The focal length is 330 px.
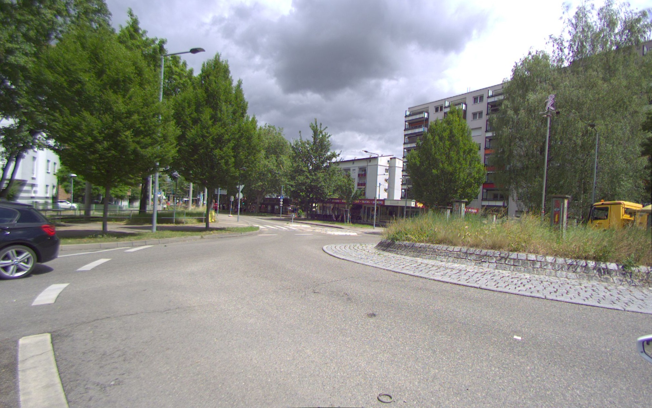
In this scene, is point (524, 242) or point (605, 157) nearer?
point (524, 242)

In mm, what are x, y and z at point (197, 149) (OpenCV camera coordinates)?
(-6633, -2782, 16861)

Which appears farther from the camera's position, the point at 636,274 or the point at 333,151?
the point at 333,151

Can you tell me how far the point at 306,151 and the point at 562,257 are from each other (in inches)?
1765

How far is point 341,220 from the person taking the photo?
45.7 metres

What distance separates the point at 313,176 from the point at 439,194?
2391cm

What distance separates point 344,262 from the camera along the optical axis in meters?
8.03

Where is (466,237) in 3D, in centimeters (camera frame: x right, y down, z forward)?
(366, 80, 888)

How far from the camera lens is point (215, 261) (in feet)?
26.6

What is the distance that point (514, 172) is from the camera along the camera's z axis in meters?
33.0

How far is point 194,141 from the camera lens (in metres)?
16.3

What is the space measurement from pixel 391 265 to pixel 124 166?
35.6ft

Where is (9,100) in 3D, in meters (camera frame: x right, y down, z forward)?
(-13.05, -4.15, 13.66)

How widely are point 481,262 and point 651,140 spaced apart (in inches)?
950

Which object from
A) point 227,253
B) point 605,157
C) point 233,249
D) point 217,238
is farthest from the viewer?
point 605,157

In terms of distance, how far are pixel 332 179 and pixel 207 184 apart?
120 feet

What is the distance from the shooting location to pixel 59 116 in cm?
1038

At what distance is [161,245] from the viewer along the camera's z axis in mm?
11065

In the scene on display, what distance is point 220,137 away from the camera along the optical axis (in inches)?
664

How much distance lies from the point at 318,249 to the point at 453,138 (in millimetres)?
19826

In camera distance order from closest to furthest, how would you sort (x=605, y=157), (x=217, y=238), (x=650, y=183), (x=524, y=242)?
1. (x=524, y=242)
2. (x=217, y=238)
3. (x=650, y=183)
4. (x=605, y=157)

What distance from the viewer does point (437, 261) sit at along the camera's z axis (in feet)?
27.2

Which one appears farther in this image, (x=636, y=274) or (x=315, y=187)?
(x=315, y=187)
